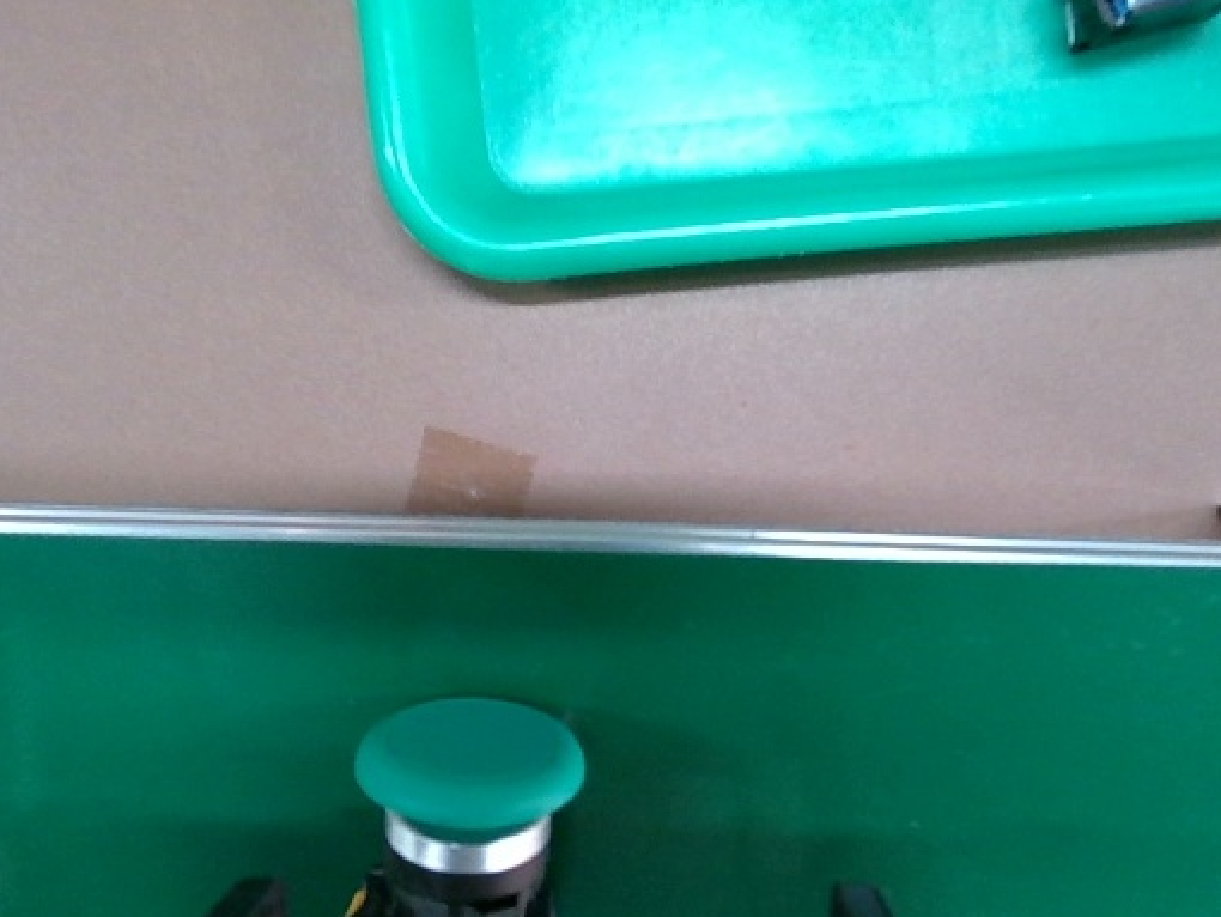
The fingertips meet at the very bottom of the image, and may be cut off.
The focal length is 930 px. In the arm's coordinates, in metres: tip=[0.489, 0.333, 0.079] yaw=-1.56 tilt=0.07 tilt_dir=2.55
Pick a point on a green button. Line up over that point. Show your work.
Green button: at (468, 774)
Going straight down, the gripper lands at: (575, 864)
Error right in the picture ≈ -0.016 m
Error up in the picture ≈ 0.027 m
Picture right, in the arm's axes = (cos(yaw), sin(yaw)) = (cos(-1.56), sin(-1.56)) = (0.011, -1.000)
Picture up, in the arm's axes = (-sin(yaw), cos(yaw)) = (1.000, 0.011)
Move = error right · picture right + error up · picture up = -0.016 · (0.011, -1.000) + 0.027 · (1.000, 0.011) = (0.027, 0.016) m
Target = tip + move = (0.489, 0.333) + (0.027, 0.016) = (0.516, 0.349) m
Length of the move = √(0.027² + 0.016²) = 0.031 m
Already lined up (within 0.02 m)? 0.031 ≥ 0.02, so no
